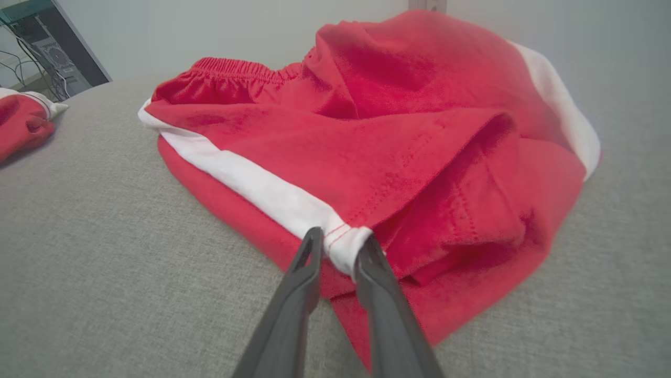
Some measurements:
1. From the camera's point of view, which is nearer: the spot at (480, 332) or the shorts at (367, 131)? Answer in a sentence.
Comparing how far the spot at (480, 332) and the shorts at (367, 131) are from the camera, the nearer is the spot at (480, 332).
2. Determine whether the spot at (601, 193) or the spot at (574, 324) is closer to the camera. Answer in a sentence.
Of the spot at (601, 193) and the spot at (574, 324), the camera is closer to the spot at (574, 324).
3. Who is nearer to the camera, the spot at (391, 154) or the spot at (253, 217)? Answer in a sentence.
Looking at the spot at (391, 154) and the spot at (253, 217), what sits nearer the lens is the spot at (391, 154).
